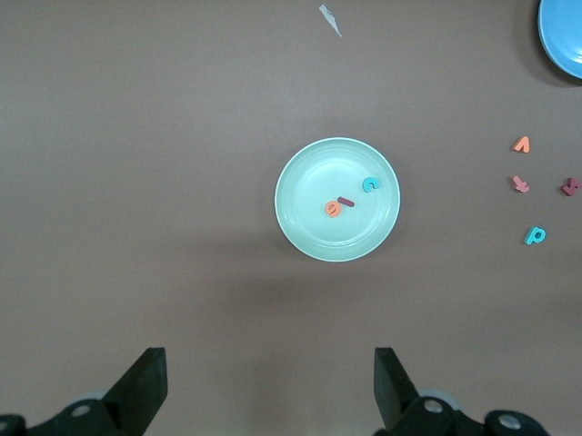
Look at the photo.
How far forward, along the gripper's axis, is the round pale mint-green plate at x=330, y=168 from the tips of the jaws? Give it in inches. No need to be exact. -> 16 in
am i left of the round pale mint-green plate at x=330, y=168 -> yep
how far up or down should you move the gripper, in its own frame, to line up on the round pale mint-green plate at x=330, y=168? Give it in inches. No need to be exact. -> up 4 in
